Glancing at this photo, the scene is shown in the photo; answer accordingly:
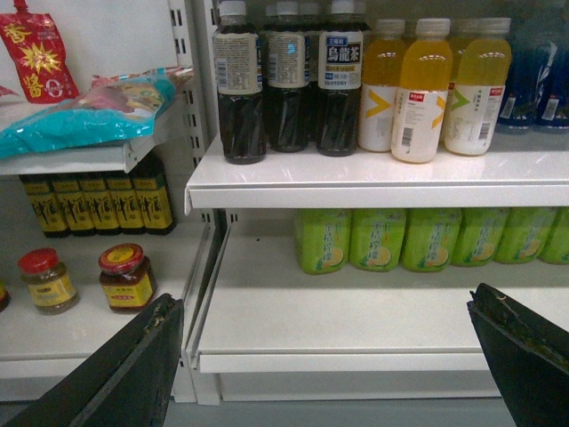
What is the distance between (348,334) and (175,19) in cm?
66.9

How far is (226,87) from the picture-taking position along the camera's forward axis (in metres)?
0.480

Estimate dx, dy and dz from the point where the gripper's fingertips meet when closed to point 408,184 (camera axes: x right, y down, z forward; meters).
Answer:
(0.147, -0.069, 0.375)

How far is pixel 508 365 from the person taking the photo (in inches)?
3.34

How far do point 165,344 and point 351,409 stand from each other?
67.9cm

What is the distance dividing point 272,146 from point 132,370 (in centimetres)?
52.5

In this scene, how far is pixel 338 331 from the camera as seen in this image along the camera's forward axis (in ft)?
1.947

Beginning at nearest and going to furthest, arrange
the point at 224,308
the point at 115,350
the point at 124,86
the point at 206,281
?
the point at 115,350 → the point at 124,86 → the point at 224,308 → the point at 206,281

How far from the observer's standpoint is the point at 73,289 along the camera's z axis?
64.1cm

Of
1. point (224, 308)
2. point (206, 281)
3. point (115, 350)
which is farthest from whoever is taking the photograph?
point (206, 281)

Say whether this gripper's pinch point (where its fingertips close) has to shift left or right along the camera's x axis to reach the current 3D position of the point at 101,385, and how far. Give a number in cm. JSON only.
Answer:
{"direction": "left", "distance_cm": 4.4}

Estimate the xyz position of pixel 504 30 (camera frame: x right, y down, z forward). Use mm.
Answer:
(285, -252, 474)

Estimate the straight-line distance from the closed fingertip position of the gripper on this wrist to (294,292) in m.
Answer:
0.585

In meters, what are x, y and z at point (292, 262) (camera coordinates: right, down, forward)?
(0.002, 0.091, 0.750)

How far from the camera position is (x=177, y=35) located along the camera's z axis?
0.705 meters

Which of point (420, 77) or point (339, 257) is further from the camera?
point (339, 257)

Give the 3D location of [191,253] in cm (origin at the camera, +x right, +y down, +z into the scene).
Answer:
(-21.9, 7.7, 78.8)

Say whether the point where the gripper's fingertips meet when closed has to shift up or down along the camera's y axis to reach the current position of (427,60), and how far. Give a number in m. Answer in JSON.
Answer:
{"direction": "up", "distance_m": 0.228}

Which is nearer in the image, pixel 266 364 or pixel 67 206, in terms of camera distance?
pixel 266 364

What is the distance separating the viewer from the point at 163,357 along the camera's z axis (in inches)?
3.55

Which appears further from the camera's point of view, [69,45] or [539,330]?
[69,45]

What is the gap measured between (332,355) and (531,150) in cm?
45.5

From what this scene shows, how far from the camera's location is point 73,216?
819 millimetres

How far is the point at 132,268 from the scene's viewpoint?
1.948 feet

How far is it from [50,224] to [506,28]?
3.095 ft

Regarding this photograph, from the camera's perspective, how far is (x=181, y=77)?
27.27 inches

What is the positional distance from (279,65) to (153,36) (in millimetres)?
345
